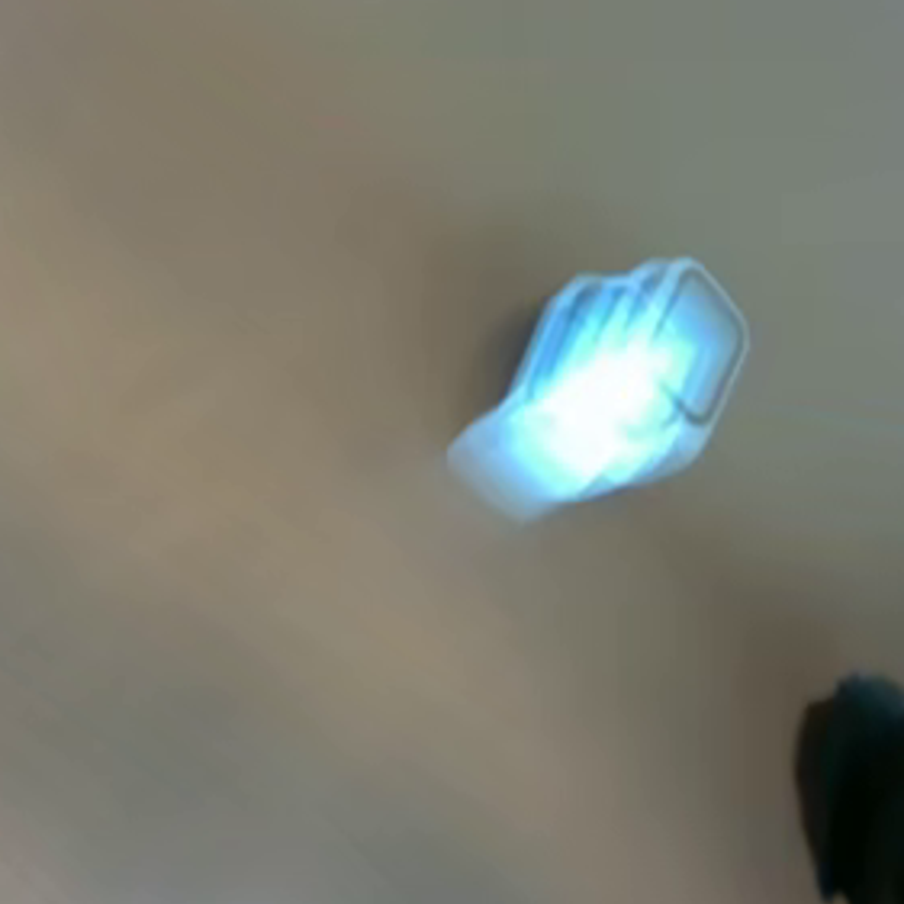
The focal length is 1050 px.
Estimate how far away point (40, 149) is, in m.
0.445
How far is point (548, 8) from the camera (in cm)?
63.1
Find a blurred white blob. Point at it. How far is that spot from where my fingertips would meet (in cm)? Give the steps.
Where the fingertips would meet: pixel (310, 732), depth ≈ 9.5 cm
Blurred white blob: pixel (606, 387), depth ≈ 62.2 cm
Forward = object depth - fingertip depth = 62.2 - 9.5 = 52.7 cm
Right of the fingertips ≈ 17.1 cm
Down from the fingertips ≈ -1.9 cm
Total distance = sqrt(forward^2 + right^2 + down^2) = sqrt(52.7^2 + 17.1^2 + (-1.9)^2) = 55.4 cm
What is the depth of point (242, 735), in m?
0.416
